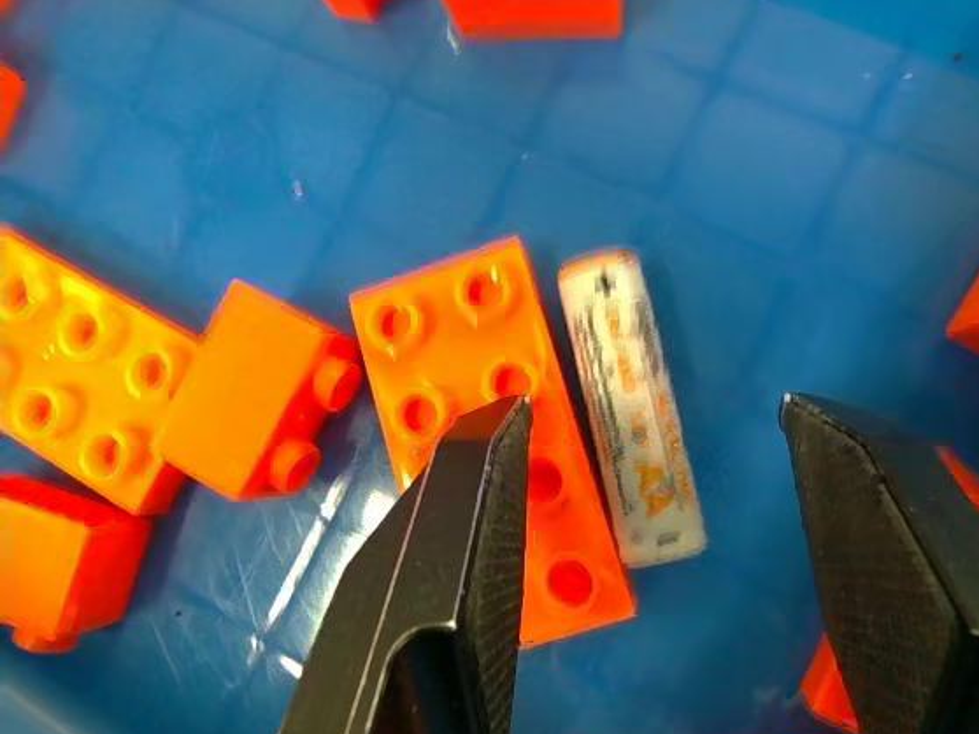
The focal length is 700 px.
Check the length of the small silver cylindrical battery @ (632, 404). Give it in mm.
51 millimetres
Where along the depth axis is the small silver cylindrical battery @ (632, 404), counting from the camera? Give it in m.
0.112 metres
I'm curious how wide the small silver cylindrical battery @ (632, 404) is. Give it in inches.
0.6 inches
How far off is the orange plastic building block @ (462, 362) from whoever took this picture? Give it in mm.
116 millimetres
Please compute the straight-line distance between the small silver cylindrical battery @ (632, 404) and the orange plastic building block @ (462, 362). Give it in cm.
2.9 centimetres
